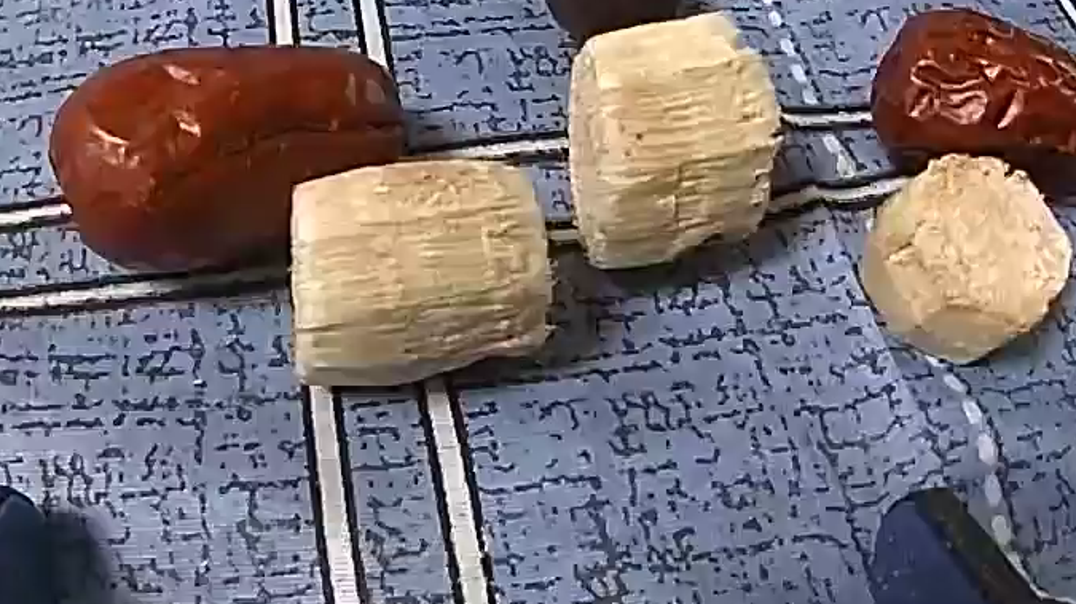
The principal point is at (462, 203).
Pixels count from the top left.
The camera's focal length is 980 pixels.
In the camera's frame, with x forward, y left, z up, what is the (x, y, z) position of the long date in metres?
0.120, 0.030, 0.008
